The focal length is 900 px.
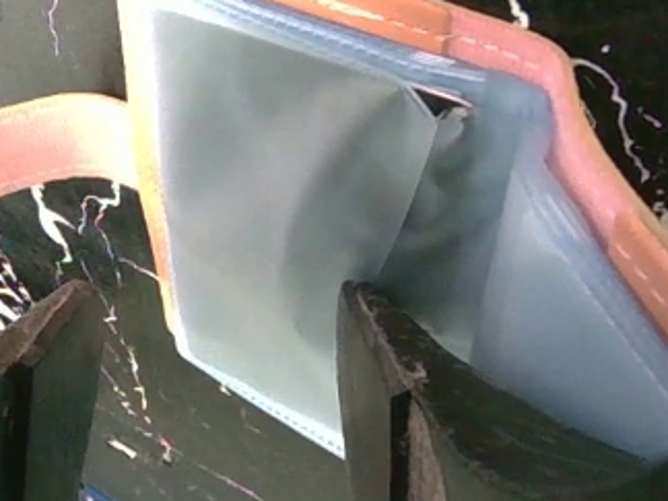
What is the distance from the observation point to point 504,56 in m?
0.112

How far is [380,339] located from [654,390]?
0.119 ft

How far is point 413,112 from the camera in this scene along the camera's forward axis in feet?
0.396

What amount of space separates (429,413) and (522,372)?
2.00 inches

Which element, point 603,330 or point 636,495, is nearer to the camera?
point 636,495

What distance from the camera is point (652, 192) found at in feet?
0.380

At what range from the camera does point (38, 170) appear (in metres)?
0.174

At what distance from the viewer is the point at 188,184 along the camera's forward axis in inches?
6.21

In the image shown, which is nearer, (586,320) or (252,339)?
(586,320)

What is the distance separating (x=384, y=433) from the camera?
101mm

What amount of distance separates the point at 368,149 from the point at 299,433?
0.093m

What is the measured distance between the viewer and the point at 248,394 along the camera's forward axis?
0.194 m

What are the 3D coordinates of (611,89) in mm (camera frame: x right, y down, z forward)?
(33, -20, 110)

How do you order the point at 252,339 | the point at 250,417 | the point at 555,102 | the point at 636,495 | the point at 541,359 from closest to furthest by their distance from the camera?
the point at 636,495 → the point at 555,102 → the point at 541,359 → the point at 252,339 → the point at 250,417

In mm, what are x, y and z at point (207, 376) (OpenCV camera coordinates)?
(-31, 30, 217)

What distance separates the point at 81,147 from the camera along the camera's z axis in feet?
0.578

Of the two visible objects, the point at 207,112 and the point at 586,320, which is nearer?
the point at 586,320

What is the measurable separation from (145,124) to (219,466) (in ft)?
0.401

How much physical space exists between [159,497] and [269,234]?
0.552 ft

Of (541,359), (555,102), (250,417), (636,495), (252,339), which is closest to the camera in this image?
(636,495)

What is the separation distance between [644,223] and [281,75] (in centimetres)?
5.3

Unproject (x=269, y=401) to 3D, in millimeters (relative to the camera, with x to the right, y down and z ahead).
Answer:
(-14, 31, 189)

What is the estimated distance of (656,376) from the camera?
119mm
